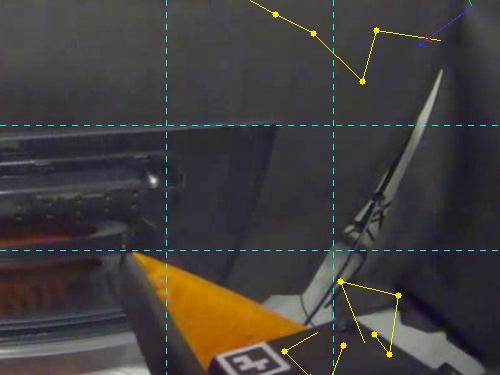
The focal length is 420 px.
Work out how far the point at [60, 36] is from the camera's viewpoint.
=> 30.0 centimeters
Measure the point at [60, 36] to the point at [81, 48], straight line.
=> 2.3 centimeters
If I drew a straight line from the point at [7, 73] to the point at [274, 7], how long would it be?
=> 29.1 centimeters
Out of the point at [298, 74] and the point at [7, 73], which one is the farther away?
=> the point at [298, 74]
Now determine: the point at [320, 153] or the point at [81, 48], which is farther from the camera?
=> the point at [320, 153]
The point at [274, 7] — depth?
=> 42.4 centimeters
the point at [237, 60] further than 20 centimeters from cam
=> yes
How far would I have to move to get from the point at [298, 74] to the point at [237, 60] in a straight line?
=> 10.3 centimeters
